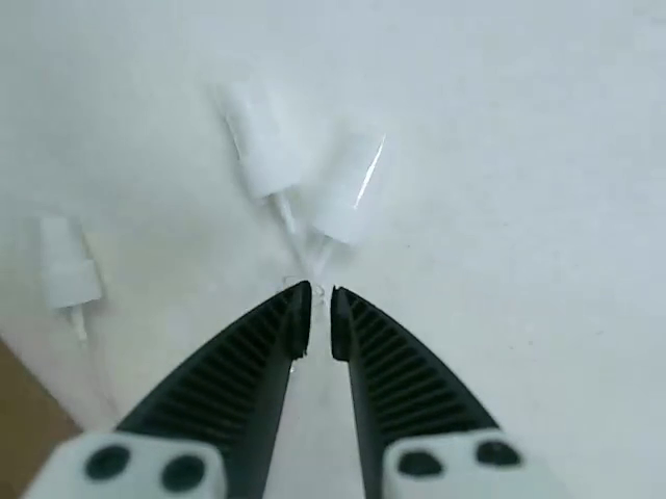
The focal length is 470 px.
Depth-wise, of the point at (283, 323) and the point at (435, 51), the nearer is the point at (283, 323).
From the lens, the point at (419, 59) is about 17.9 cm away.
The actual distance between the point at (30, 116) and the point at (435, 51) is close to 16.5 cm.
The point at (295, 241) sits 19.9 cm from the camera.
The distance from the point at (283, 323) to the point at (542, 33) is 14.4 cm.
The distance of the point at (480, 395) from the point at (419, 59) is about 14.5 cm.
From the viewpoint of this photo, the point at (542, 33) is 17.5 cm away.
